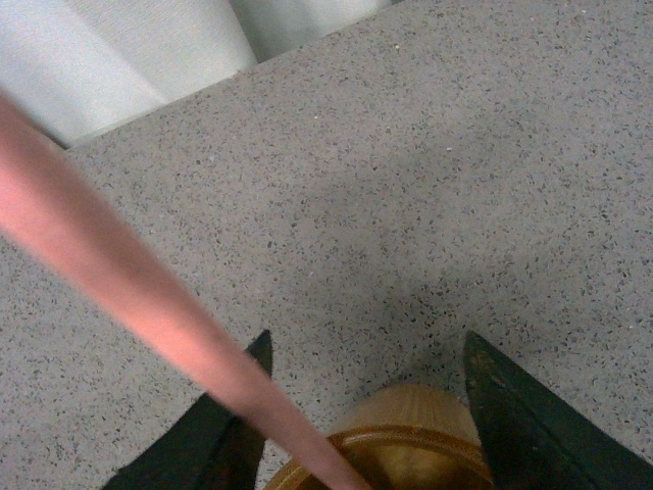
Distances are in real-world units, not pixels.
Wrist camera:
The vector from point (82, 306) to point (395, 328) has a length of 210 mm.
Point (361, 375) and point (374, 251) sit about 71 mm from each other.
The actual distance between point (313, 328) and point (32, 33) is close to 239 mm.
